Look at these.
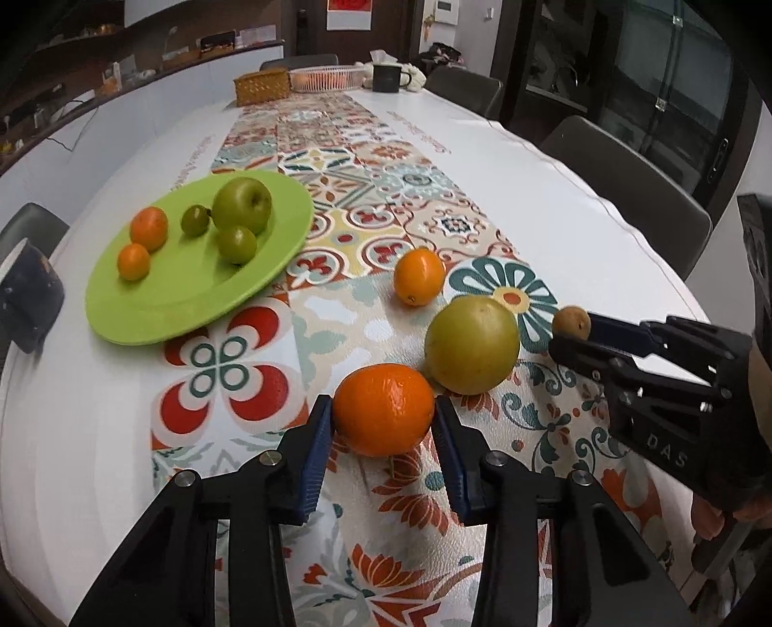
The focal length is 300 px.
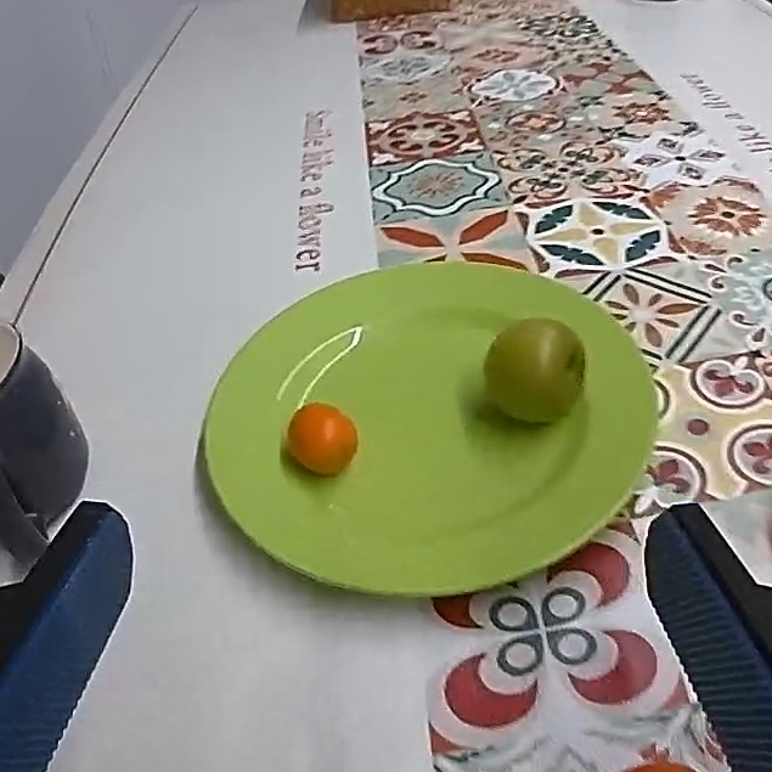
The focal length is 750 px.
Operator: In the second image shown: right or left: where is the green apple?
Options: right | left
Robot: right
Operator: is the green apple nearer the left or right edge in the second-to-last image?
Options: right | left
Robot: left
